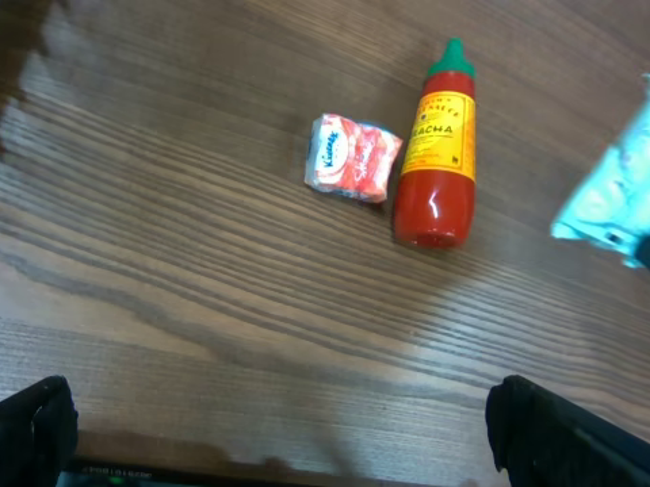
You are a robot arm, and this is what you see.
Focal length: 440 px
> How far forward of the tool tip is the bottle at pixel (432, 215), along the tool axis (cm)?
Approximately 24.1cm.
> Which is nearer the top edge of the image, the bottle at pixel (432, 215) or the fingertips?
The bottle at pixel (432, 215).
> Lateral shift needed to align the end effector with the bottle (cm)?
11.1cm to the right.
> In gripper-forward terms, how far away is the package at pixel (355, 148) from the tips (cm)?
Approximately 26.3cm.
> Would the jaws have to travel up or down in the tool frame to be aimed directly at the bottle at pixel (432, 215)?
Down.
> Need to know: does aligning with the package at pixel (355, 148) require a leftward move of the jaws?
No.
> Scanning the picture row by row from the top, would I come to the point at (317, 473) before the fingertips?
No.
